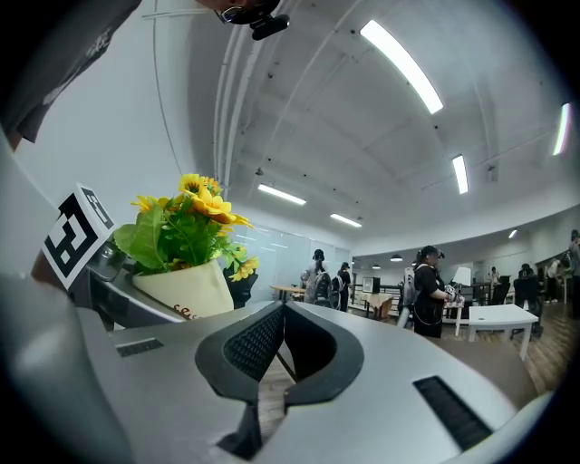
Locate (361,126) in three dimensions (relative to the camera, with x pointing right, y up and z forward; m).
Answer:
(1.472, 2.161, 2.192)

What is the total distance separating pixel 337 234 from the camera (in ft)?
19.23

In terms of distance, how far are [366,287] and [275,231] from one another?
11.541ft

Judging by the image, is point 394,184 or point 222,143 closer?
point 222,143

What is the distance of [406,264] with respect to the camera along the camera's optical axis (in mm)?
5228

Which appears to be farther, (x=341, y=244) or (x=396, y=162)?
(x=341, y=244)

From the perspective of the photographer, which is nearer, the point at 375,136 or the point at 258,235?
the point at 375,136

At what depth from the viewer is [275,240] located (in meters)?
4.57

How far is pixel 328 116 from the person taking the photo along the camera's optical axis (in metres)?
2.17

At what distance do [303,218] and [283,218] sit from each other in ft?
2.74

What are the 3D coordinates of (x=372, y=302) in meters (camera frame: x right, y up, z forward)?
(2.460, -2.082, 3.435)

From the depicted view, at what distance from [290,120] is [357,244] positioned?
5.46m

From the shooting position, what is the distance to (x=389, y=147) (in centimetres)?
241.7

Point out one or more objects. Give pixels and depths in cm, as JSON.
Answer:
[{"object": "white ceiling", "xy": [308, 109], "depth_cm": 209.9}]

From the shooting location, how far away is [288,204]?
4.99 meters

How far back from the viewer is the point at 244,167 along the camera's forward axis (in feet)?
12.39

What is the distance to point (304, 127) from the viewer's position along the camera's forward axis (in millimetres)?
2507

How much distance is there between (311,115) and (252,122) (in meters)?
1.29
